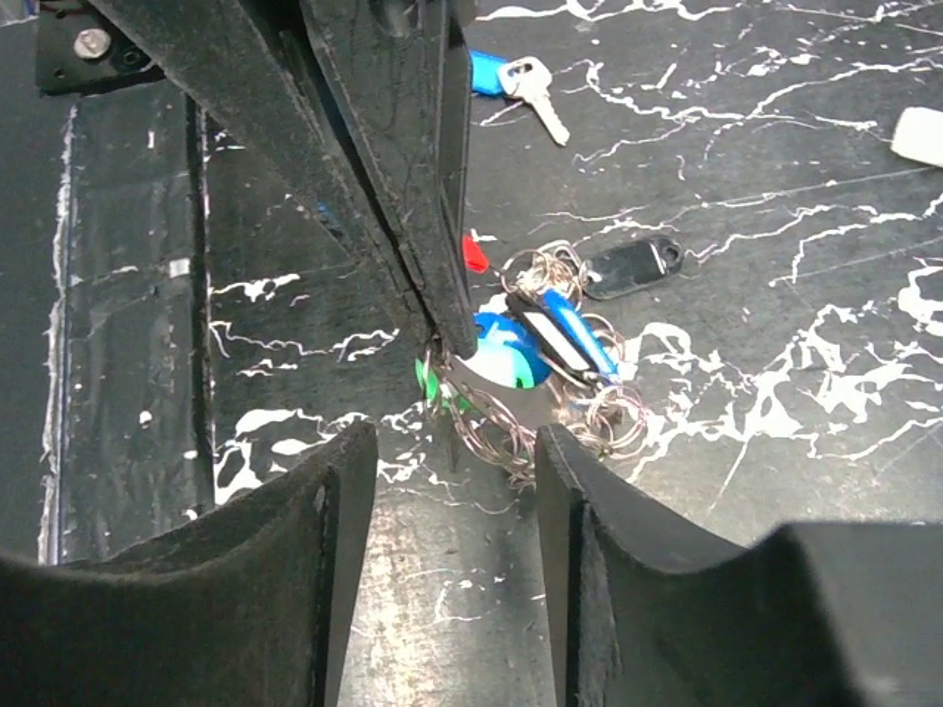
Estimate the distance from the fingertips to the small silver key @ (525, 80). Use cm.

23.3 centimeters.

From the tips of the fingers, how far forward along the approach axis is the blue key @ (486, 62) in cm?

23.9 centimeters.

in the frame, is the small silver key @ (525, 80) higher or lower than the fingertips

Higher.

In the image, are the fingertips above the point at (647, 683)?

Yes.

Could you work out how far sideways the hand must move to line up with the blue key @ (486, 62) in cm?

1.1 centimeters to the right.

